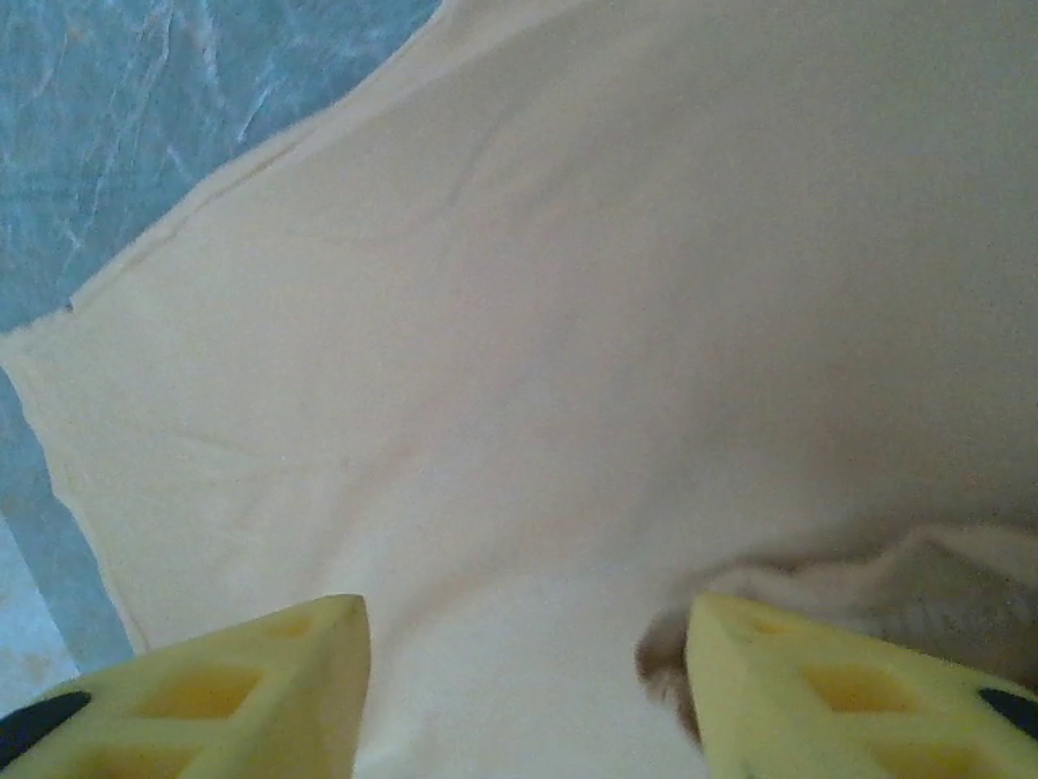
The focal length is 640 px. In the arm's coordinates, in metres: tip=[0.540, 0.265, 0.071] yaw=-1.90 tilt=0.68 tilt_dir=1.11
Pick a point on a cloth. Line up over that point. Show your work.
Cloth: pixel (568, 325)
Spot straight below the gripper: (664, 500)
Gap right in the picture ≈ -0.023 m
Gap up in the picture ≈ 0.032 m
Picture right, in the arm's axes = (cos(yaw), sin(yaw)) = (cos(-1.90), sin(-1.90)) = (-0.323, -0.946)
Picture up, in the arm's axes = (-sin(yaw), cos(yaw)) = (0.946, -0.323)
Move = gap right × picture right + gap up × picture up = -0.023 × (-0.323, -0.946) + 0.032 × (0.946, -0.323) = (0.038, 0.011) m
Goal = tip + move = (0.540, 0.265) + (0.038, 0.011) = (0.578, 0.276) m
Length of the move = √(0.038² + 0.011²) = 0.040 m
Lined up before moving (within 0.02 m)? 0.040 ≥ 0.02, so no
